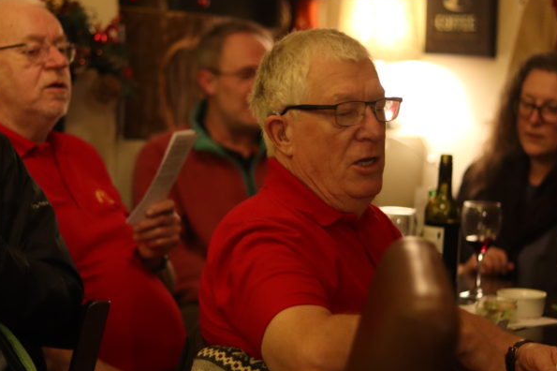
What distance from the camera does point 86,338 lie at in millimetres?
1727

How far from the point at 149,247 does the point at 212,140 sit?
0.78 m

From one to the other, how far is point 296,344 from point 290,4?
4204 mm

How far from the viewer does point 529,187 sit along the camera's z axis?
292cm

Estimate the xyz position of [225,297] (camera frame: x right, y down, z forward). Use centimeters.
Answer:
(-8, 17, 137)

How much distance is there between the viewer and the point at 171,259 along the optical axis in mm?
3017

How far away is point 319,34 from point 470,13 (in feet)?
11.0

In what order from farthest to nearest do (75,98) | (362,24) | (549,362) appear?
(362,24), (75,98), (549,362)

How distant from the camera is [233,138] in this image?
126 inches

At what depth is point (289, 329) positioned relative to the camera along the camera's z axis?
3.88 feet

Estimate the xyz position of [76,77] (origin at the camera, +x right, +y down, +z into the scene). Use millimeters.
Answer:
(-775, -414, 3355)

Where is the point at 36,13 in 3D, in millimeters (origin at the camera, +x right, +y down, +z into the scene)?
(-674, -479, 2436)

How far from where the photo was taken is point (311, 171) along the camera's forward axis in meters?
1.49

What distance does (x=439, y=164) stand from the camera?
2.30 metres

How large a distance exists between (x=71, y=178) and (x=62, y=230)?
0.52ft

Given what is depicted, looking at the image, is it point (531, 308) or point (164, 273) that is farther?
point (164, 273)

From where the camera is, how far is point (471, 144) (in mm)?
4667

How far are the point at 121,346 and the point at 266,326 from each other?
1277 millimetres

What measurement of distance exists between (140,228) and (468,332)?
1.24m

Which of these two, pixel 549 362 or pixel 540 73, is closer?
pixel 549 362

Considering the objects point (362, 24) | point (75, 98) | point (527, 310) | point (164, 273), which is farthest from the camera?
point (362, 24)

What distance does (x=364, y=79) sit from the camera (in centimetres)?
146

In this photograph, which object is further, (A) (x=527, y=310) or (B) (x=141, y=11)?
(B) (x=141, y=11)
